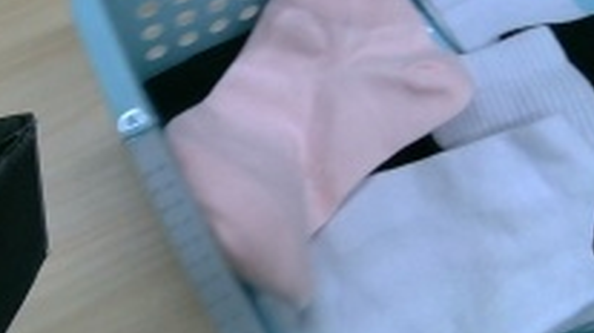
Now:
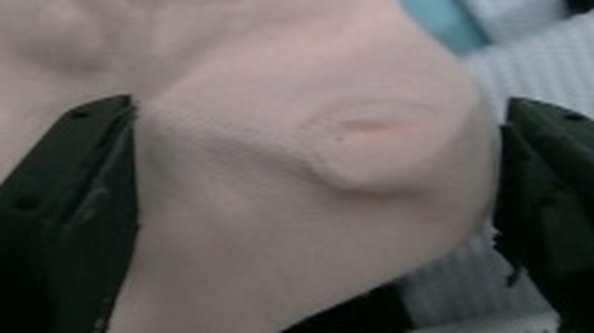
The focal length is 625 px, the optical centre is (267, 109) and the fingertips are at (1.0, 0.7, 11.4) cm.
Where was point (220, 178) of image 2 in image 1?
[370, 89]
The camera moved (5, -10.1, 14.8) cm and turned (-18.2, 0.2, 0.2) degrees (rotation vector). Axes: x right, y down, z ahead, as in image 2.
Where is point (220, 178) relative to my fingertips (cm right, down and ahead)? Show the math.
In image 1: (370, 89)
Lens distortion: small
Without the rotation = (370, 89) rotated by (18.2, -0.2, -0.2) degrees = (374, -119)
Shift in y = -119 - 178 = -297 px
Pixels from centre = -119 - 109 = -228 px
Depth = (focal length * move down - pixels from centre * move ahead) / shift = (625 * (-10.1) - (-228) * 14.8) / (-297) = (-6312.5 - (-3374.4)) / (-297) = -2938.1 / (-297) = 9.9 cm
Right of the camera = (x - centre x) * depth / focal length = (220 - 267) * 9.9 / 625 = -0.7 cm
Down from the camera = (y - centre y) * depth / focal length = (178 - 109) * 9.9 / 625 = 1.1 cm
From the fingertips = (right, down, depth) - fingertips = (-0.7, 1.1, 9.9) - (1.0, 0.7, 11.4) = (-1.7, 0.4, -1.5) cm
Between the fingers? yes
